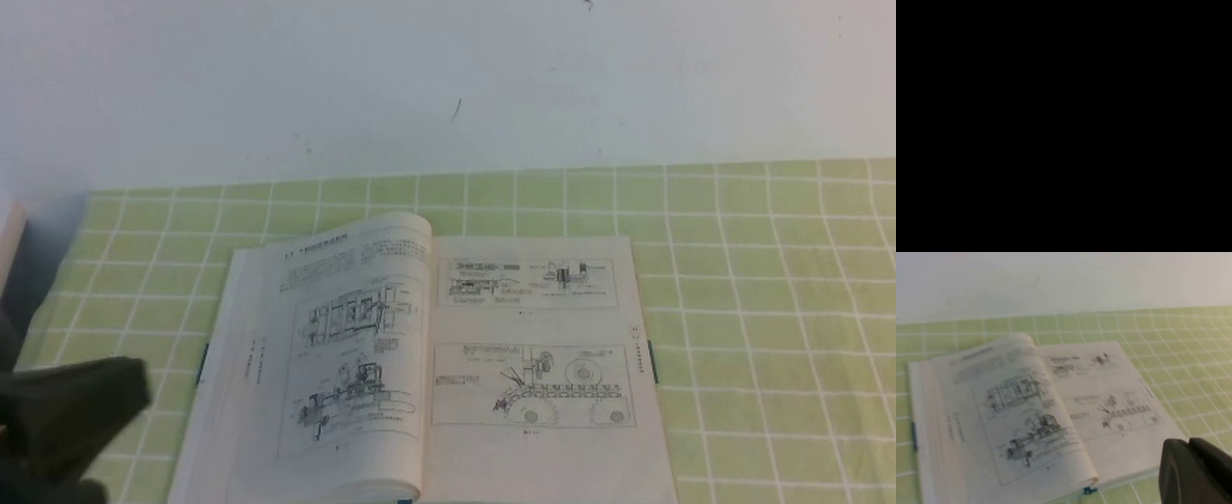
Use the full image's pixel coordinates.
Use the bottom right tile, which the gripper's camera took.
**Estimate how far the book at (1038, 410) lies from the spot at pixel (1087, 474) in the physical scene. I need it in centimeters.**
10.5 centimetres

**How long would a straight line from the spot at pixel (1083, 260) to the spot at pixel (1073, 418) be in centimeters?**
29.8 centimetres

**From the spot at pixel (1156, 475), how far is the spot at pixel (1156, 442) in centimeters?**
5.0 centimetres

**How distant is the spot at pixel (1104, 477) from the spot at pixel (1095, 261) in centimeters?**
39.4 centimetres

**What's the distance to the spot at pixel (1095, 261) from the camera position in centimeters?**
59.9 centimetres

